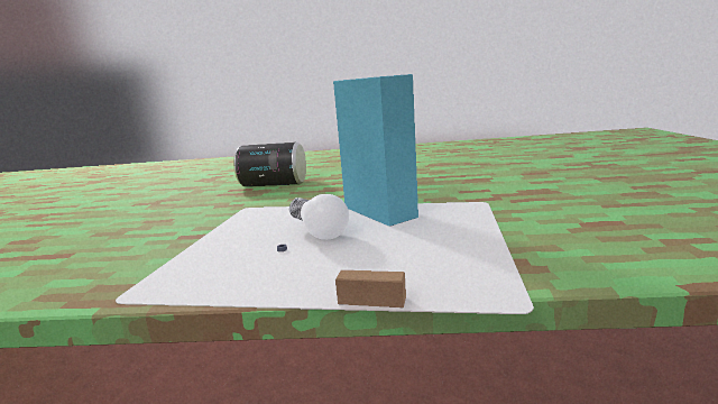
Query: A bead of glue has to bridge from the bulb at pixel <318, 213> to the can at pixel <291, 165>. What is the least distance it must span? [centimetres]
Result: About 19.3 centimeters.
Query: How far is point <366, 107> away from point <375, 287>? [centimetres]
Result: About 23.1 centimeters.
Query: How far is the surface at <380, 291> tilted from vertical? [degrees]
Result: About 0°.
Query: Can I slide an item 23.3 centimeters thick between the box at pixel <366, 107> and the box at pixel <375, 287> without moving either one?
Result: Nope.
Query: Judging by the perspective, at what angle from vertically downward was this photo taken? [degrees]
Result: About 73°.
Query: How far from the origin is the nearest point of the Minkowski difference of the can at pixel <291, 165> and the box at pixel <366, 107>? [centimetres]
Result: About 15.7 centimeters.
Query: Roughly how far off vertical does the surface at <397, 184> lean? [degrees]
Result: About 0°.
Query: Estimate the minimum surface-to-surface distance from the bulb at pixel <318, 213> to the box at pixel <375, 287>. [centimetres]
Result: About 10.4 centimeters.
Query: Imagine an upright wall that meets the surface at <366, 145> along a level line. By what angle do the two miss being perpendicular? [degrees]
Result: About 90°.
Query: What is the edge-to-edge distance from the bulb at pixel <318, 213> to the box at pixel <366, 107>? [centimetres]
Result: About 4.5 centimeters.
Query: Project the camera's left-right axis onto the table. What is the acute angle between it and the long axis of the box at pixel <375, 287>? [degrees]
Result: About 13°.
